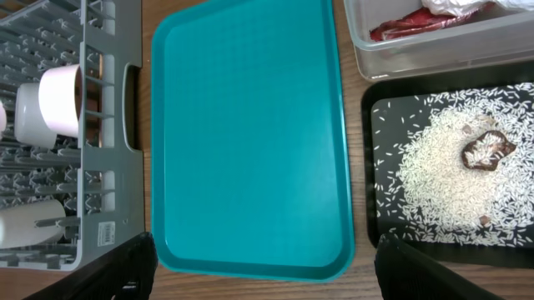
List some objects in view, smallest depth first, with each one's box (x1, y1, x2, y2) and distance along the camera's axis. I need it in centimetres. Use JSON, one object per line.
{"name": "clear plastic container", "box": [345, 0, 534, 81], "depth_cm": 22.9}
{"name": "brown shell", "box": [461, 130, 516, 171], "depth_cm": 26.0}
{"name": "red foil packet", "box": [370, 2, 495, 42], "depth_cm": 29.8}
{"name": "black tray", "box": [361, 62, 534, 268], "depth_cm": 31.8}
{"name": "white cup", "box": [38, 64, 81, 138], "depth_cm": 37.1}
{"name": "teal plastic tray", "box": [152, 0, 355, 281], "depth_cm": 38.3}
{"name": "gray dish rack", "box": [0, 0, 144, 271], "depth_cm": 38.5}
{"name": "white cup", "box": [0, 200, 65, 249], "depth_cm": 41.0}
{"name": "white cup", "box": [14, 83, 57, 148], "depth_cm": 41.9}

